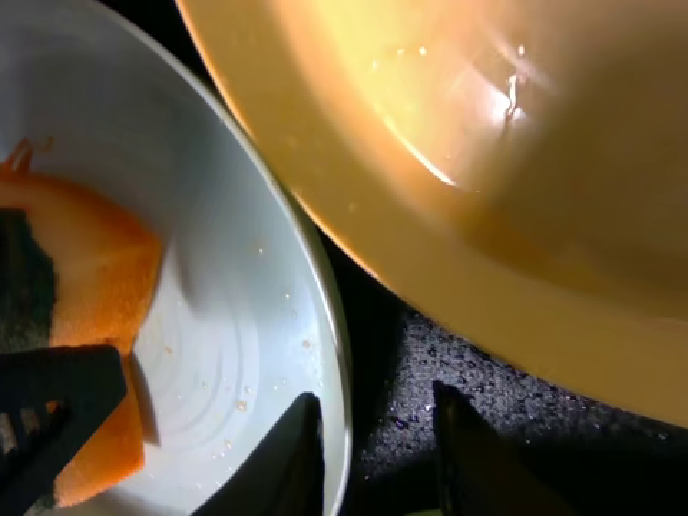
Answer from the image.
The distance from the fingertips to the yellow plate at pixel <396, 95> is 6.8 cm.
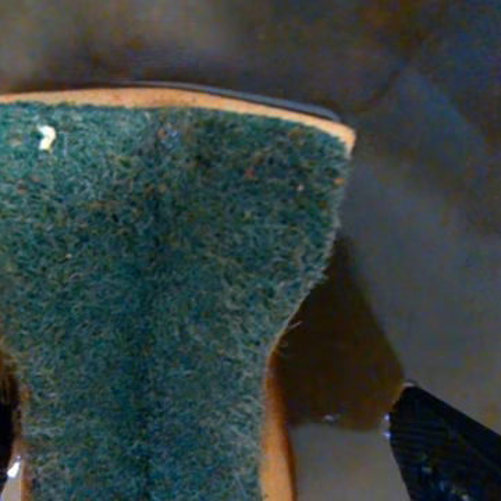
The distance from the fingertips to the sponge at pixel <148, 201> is 5.4 cm.
